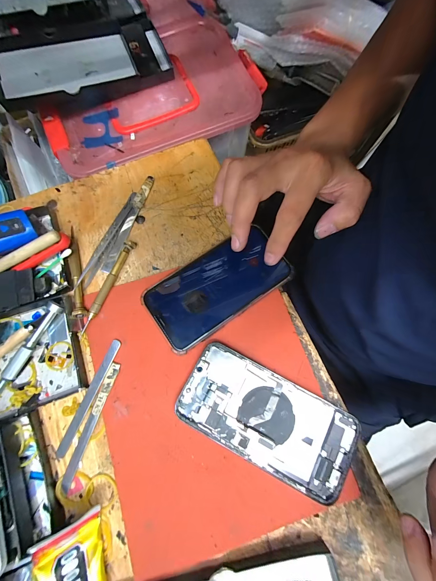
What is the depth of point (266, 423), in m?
0.215
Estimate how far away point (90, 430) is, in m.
0.217
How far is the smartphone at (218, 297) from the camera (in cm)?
24.8
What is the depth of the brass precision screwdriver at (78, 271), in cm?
25.3
